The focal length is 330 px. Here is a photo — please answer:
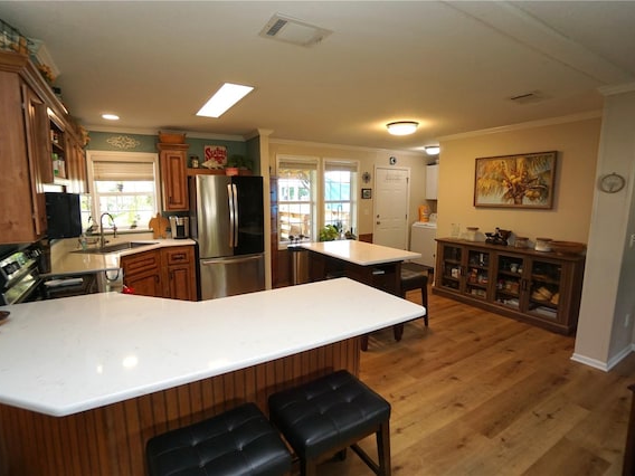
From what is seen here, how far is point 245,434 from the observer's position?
3.96 ft

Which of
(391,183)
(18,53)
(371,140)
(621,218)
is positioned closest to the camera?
(18,53)

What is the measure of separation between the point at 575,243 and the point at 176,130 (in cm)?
512

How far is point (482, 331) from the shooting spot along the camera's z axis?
3582mm

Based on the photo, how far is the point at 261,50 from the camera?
198 cm

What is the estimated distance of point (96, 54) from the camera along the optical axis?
200cm

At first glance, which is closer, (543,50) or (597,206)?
(543,50)

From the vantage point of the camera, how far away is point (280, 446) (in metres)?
1.17

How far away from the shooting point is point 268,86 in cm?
263

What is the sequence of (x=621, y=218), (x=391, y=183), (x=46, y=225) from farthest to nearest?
(x=391, y=183), (x=621, y=218), (x=46, y=225)

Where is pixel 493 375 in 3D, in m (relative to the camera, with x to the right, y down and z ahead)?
(1.46, 1.14, 2.72)

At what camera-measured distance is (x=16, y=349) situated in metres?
1.22

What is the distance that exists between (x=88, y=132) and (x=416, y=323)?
4647mm

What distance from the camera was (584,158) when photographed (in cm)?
364

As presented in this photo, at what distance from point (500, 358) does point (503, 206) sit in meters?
2.15

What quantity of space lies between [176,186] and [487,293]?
433 centimetres

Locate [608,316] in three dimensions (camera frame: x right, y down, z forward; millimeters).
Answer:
(2442, 661, 2761)

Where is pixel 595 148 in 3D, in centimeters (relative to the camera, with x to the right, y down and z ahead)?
(298, -97, 354)

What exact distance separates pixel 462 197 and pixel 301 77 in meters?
3.32

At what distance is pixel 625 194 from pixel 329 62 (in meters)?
2.51

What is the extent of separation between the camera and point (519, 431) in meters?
2.09

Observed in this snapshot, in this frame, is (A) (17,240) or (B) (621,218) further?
(B) (621,218)

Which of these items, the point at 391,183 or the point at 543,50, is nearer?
the point at 543,50
